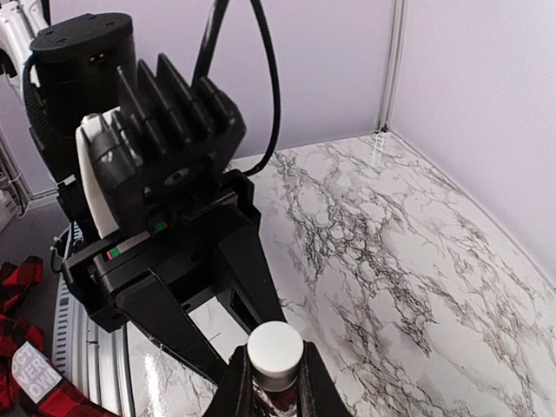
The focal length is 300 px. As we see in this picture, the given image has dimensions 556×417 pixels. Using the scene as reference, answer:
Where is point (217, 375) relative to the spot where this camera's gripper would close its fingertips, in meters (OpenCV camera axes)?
(-0.022, 0.014, 0.009)

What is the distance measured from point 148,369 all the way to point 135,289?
1.013 ft

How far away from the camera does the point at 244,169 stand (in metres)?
0.664

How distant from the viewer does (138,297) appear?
10.1 centimetres

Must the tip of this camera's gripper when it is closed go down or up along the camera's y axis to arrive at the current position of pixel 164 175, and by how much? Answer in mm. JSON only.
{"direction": "up", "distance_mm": 58}

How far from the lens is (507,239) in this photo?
1.559 feet

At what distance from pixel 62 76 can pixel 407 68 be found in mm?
808

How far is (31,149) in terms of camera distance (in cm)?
54.2

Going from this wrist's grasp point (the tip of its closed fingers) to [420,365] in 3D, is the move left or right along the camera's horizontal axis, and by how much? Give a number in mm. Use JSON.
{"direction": "right", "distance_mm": 197}

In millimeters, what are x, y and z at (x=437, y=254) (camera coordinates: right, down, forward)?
(289, 85, 461)

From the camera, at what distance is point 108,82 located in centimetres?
12.0

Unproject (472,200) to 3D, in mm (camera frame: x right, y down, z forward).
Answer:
(451, -13, 568)

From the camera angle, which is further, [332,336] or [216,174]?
[332,336]

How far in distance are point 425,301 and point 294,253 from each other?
0.727 ft

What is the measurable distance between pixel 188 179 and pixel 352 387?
0.351 m

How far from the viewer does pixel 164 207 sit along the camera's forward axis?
8.3 centimetres

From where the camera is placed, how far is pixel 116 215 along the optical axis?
70 mm

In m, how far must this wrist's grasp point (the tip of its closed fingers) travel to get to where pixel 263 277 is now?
0.036

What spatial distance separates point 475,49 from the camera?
471mm

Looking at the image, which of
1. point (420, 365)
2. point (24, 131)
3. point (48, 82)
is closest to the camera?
point (48, 82)

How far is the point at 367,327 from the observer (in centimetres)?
37.4

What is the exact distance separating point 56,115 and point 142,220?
10.4 centimetres

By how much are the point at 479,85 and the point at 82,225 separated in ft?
2.694

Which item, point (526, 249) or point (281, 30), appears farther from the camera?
point (281, 30)

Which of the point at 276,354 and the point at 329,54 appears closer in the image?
the point at 276,354

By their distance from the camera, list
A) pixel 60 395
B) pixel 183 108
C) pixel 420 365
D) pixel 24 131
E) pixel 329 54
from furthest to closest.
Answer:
1. pixel 329 54
2. pixel 24 131
3. pixel 420 365
4. pixel 60 395
5. pixel 183 108

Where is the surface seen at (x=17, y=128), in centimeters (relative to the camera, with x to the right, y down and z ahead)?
(-57.8, -17.8, 49.9)
